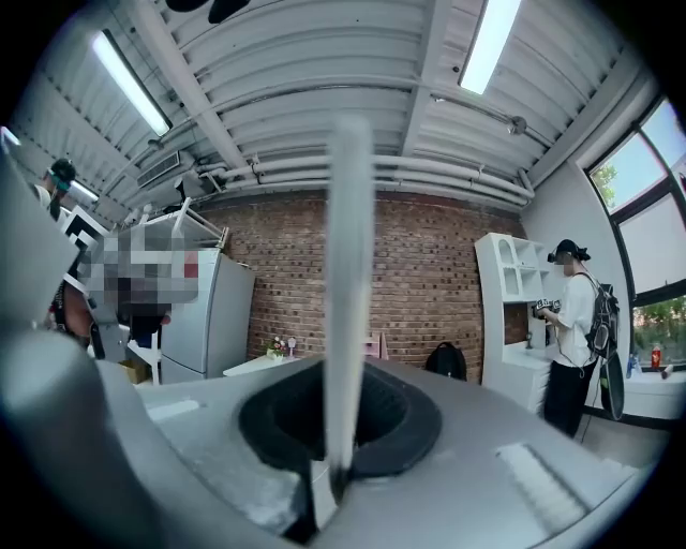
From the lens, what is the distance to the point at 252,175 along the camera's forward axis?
148.3cm

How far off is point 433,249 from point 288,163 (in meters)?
1.65

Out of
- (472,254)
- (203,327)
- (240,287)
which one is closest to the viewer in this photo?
(203,327)

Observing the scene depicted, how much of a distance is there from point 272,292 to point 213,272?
0.62 metres

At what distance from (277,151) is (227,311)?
1.78m

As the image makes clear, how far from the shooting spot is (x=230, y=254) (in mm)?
1611

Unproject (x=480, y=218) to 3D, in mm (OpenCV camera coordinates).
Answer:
(1670, -681, 1564)

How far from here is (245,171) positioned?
1370 mm

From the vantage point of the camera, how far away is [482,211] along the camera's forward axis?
158.5cm

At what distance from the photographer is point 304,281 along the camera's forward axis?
1.49 meters

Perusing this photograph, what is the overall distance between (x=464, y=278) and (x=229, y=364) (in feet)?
7.47

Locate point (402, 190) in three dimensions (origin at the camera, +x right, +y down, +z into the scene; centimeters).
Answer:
(67.7, -95.7, 166.8)

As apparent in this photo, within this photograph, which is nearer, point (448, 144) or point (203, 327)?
point (203, 327)

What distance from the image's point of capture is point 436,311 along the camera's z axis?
1356 mm

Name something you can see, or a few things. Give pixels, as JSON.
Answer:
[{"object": "organizer", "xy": [374, 345]}, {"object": "notebook", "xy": [349, 267]}]

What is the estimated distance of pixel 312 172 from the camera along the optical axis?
57.65 inches

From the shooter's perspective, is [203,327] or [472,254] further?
[472,254]

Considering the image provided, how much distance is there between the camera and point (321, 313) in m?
1.41
